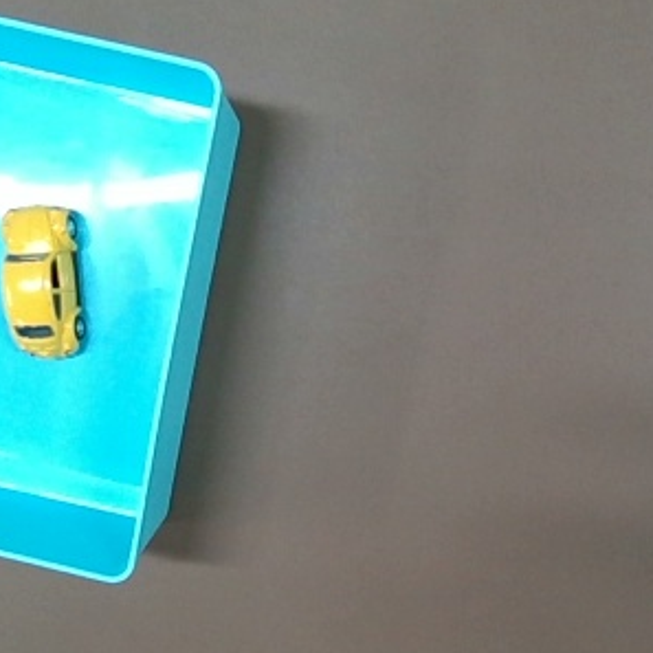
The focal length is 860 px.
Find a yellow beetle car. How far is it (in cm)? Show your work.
Pixel: (40, 291)
Edge pixels: (43, 207), (43, 357)
Size in pixels = 357 − 207 = 150 px
Real size ≈ 10.2 cm
Depth = focal length × real size ÷ size in pixels = 860 × 10.2 ÷ 150 = 58.5 cm
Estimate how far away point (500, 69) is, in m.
0.581
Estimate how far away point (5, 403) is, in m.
0.625
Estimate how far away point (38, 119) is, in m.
0.592
